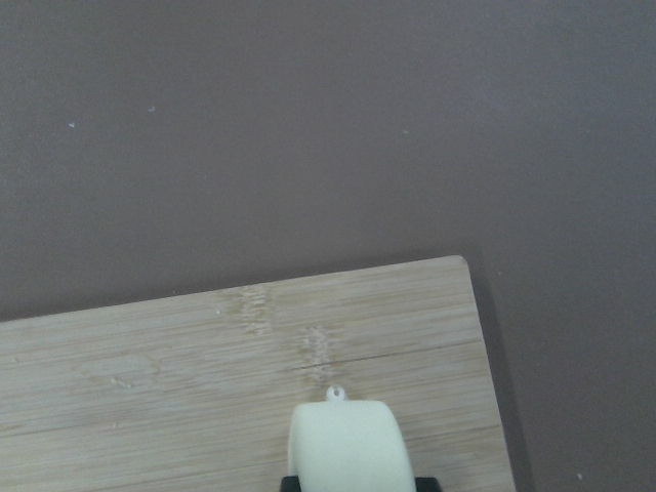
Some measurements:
I want the one farther from the camera, point (223, 428) or point (208, 134). point (208, 134)
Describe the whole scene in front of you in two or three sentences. A light wooden board with visible grain and a rounded corner lies on a plain grey-brown surface. At the bottom edge of the view, a pale, smooth object with a small loop at its tip is over the board, with dark parts on either side of it that look like gripper fingers. The rest of the surface is bare apart from a few tiny specks.
Tell me the distance between the camera and the point at (349, 445). Give it in m. Just the number. 0.143
Find the depth of point (288, 339). Give it in m. Just the number. 0.180
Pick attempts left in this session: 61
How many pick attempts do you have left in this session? 61 pick attempts
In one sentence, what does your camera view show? It shows a whitish object with a small ring on its end over a wooden board, which rests on a plain grey-brown surface.
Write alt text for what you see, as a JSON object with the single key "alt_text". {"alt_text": "A pale, smooth object with a small loop at its end, seen over a light wooden board on a grey-brown surface."}
